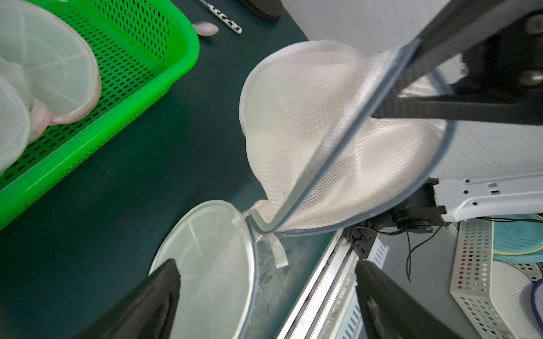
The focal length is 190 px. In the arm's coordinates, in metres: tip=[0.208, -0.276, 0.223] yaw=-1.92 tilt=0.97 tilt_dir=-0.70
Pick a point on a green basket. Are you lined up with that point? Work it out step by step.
Green basket: at (140, 36)
Where the gripper would land if it went straight down: (200, 260)
Offset right in the image ≈ -0.139 m
Offset up in the image ≈ 0.303 m
Image right, in the arm's axes = (cos(yaw), sin(yaw)) = (cos(-1.92), sin(-1.92)) = (-0.342, -0.940)
Image up, in the arm's axes = (-sin(yaw), cos(yaw)) = (0.940, -0.342)
Move = offset right × image right + offset up × image up = -0.139 × (-0.342, -0.940) + 0.303 × (0.940, -0.342) = (0.332, 0.027) m
New position = tip + move = (0.208, -0.276) + (0.332, 0.027) = (0.540, -0.249) m
Distance to move = √(0.332² + 0.027²) = 0.333 m
Lined up (within 0.02 m)? 0.333 ≥ 0.02, so no
